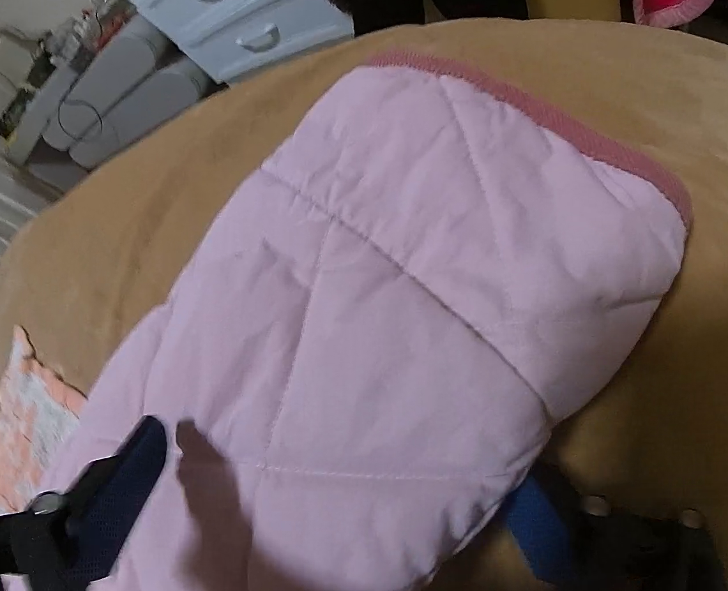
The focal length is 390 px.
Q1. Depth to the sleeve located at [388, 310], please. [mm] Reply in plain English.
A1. The sleeve located at [388, 310] appears at a camera distance of 86 mm.

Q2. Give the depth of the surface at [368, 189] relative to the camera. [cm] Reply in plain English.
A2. The z-distance from the camera to the surface at [368, 189] is 10.2 cm.

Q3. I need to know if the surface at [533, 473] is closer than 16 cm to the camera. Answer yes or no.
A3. Yes

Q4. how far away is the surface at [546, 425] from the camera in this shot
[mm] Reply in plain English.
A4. From where the picture was taken, the surface at [546, 425] is about 70 mm away.

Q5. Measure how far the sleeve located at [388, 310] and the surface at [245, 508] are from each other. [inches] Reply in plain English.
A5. The distance separating the sleeve located at [388, 310] and the surface at [245, 508] is roughly 2.4 in.

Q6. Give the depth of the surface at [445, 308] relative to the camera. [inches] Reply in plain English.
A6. Along the camera's viewing axis, the surface at [445, 308] is 3.2 in out.

